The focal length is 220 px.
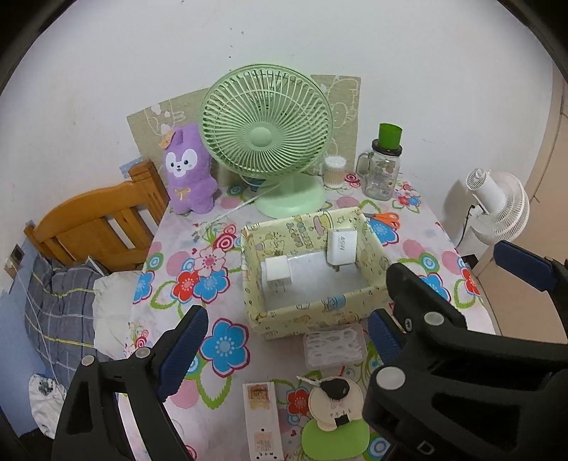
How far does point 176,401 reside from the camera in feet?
0.802

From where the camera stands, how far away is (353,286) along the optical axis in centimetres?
34.8

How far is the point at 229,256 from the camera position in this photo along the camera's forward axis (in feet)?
1.389

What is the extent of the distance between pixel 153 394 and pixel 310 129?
1.093 feet

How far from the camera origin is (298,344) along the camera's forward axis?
0.304 meters

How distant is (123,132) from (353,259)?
0.644 metres

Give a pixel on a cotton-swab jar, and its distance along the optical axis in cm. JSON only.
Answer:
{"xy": [334, 172], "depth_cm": 50.5}

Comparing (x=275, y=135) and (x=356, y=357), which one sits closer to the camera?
(x=356, y=357)

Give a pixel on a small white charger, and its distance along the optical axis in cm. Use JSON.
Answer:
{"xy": [279, 272], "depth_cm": 35.2}

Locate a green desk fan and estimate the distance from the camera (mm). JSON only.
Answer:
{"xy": [266, 142], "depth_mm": 299}

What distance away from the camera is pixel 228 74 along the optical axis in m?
0.227

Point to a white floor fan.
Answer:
(497,209)

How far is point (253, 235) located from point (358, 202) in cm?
29.3

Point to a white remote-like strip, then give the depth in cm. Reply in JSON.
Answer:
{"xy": [261, 418], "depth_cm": 21.8}

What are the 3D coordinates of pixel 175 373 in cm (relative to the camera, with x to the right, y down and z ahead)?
(-4.6, 5.2, 7.1)

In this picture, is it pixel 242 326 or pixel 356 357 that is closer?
pixel 356 357

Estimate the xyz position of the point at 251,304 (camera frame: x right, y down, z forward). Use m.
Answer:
(-0.041, 0.067, 0.251)

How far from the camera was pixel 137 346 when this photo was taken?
301mm

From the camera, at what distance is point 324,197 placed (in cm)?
50.7

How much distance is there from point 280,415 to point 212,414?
0.101 m

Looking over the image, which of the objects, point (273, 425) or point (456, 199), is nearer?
point (273, 425)

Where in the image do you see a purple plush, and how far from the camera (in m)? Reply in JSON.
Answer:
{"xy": [186, 170], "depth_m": 0.444}

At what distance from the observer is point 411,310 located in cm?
7.0
